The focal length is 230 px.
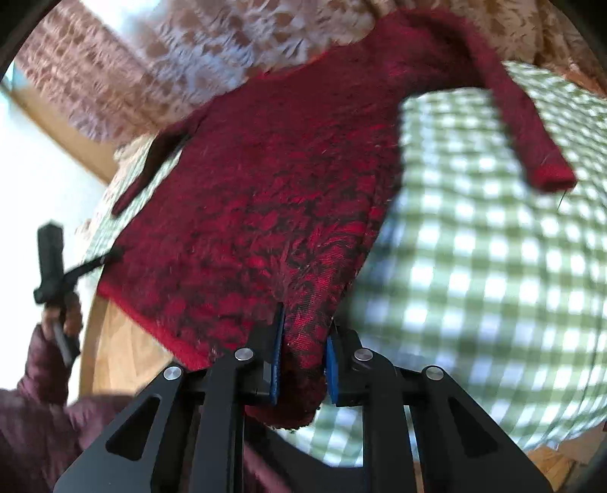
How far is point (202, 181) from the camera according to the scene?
268mm

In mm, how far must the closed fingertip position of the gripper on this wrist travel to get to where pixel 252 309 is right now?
34

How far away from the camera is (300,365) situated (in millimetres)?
88

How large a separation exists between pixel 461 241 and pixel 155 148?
1.968ft

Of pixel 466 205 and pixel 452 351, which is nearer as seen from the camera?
pixel 452 351

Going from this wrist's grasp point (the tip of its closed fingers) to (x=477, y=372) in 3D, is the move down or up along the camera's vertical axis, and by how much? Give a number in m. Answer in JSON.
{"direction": "down", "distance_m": 0.025}

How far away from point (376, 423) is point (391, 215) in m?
0.130

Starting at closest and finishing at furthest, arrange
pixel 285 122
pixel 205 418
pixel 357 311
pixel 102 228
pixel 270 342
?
pixel 205 418 < pixel 270 342 < pixel 357 311 < pixel 285 122 < pixel 102 228

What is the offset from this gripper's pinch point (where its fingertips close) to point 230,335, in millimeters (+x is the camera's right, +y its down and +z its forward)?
(-47, 15, 6)

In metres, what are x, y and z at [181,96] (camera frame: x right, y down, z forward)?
(-0.380, -0.489, 0.535)

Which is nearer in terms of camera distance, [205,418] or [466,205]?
[205,418]

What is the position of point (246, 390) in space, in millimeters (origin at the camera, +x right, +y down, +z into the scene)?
(-17, 41, 61)

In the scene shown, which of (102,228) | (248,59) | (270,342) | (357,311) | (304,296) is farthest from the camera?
(102,228)

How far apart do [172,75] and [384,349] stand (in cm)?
76.0

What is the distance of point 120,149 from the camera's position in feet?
2.597

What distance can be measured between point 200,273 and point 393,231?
5.83 inches

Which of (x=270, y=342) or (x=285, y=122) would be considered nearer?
(x=270, y=342)

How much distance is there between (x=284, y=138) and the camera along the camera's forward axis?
0.762 ft

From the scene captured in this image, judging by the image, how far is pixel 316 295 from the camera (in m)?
0.101

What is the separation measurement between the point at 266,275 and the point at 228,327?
41 millimetres

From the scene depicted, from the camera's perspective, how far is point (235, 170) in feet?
0.790

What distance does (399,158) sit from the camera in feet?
0.536

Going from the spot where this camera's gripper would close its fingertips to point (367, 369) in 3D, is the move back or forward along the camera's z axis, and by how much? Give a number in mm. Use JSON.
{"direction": "back", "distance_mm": 63}

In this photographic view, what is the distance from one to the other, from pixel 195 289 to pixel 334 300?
0.119m

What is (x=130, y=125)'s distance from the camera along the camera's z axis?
65.1 centimetres

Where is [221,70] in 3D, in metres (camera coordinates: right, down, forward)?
(-0.219, -0.490, 0.459)

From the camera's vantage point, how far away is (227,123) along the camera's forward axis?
0.342 meters
